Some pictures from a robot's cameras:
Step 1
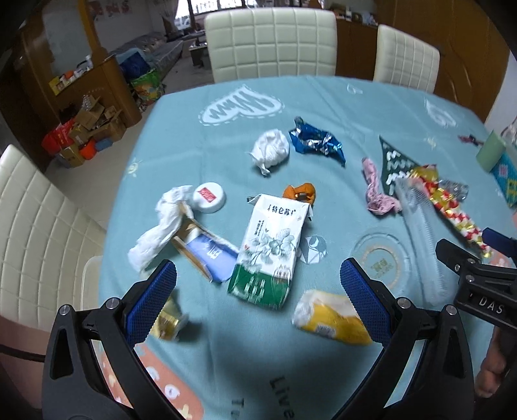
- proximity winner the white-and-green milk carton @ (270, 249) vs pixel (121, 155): The white-and-green milk carton @ (270, 249)
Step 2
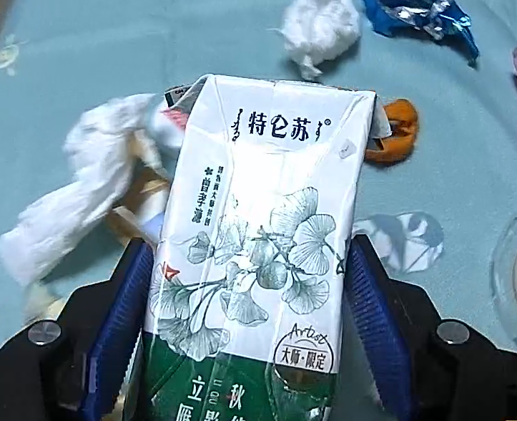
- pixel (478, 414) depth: 5.8 cm
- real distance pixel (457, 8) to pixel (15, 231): 30.5 cm
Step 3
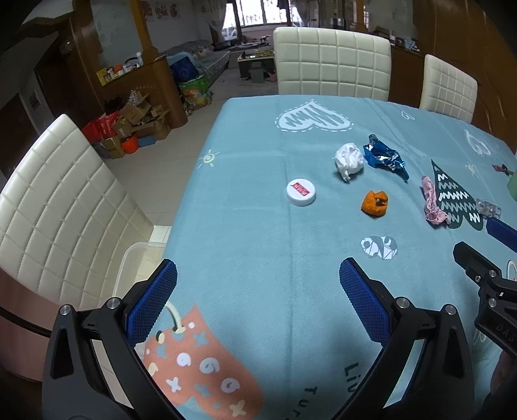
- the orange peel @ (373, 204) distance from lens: 21.8 cm
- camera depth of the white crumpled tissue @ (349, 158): 25.8 cm
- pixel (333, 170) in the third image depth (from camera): 28.6 cm
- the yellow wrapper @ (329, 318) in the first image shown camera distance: 14.9 cm
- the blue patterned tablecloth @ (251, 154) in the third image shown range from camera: 32.9 cm
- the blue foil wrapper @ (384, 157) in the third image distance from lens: 26.8 cm
